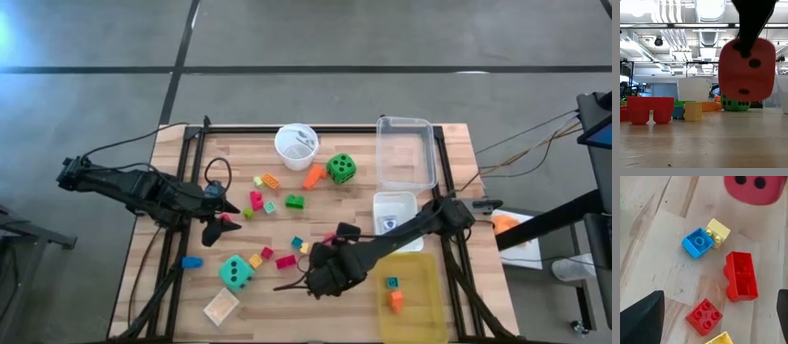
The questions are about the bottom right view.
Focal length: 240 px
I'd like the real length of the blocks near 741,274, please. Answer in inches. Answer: 2.6 inches
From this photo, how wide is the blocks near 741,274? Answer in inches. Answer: 1.5 inches
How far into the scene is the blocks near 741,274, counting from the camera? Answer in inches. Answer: 12.6 inches
